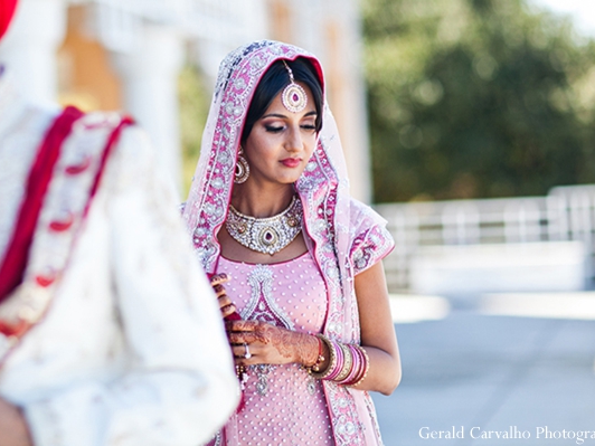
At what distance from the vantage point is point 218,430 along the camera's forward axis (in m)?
4.34

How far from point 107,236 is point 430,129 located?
4603 centimetres

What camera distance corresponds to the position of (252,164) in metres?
4.71

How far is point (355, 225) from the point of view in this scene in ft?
15.3

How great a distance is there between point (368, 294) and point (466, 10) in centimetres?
4430

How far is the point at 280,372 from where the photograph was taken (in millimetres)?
4370

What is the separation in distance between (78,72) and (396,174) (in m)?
27.5

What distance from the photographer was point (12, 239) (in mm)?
2228

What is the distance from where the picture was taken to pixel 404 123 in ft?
159

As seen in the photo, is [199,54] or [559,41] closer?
[199,54]

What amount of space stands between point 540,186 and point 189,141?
11.1m

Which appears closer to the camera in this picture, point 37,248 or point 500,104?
point 37,248

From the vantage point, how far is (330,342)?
4282 millimetres

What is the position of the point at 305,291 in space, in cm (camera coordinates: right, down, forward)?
(2, 16, 442)

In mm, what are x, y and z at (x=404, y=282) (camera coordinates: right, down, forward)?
(1488, 826, 26652)

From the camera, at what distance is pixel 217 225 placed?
4622 millimetres

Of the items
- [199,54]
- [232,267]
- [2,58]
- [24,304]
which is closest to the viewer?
[24,304]

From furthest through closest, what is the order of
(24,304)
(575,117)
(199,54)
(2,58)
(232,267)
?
(575,117) > (199,54) > (2,58) > (232,267) > (24,304)

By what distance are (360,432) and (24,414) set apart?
2299 mm

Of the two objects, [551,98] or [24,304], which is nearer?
[24,304]

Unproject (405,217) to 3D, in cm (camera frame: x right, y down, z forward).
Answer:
(162, -8, 2868)

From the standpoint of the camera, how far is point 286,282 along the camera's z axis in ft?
14.6

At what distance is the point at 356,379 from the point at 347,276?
0.90 ft
